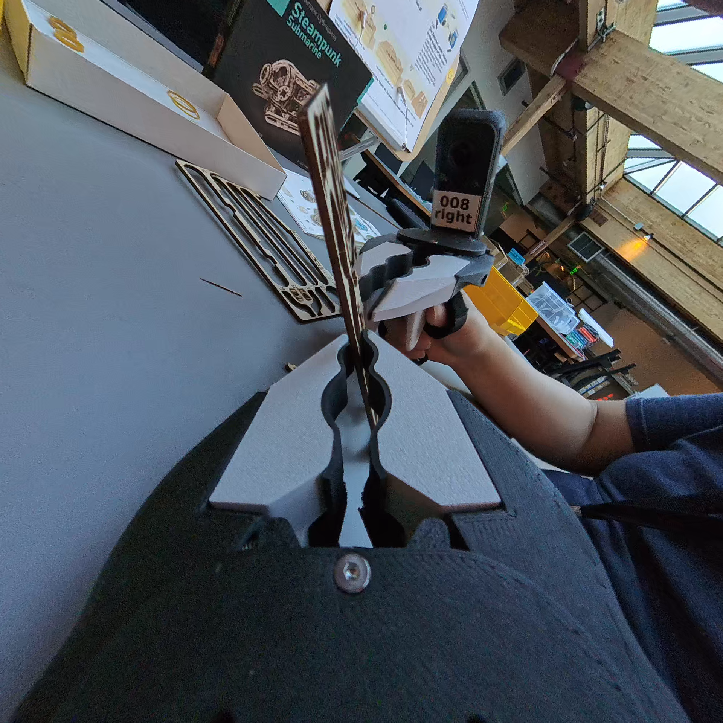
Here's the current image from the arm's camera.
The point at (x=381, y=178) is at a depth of 269.2cm.
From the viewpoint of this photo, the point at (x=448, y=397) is 9.3cm away.
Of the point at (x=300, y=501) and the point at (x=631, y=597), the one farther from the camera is the point at (x=631, y=597).
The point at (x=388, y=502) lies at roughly 7.3cm from the camera.
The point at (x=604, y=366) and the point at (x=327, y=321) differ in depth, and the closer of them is the point at (x=327, y=321).
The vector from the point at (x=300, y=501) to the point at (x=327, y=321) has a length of 19.4cm.
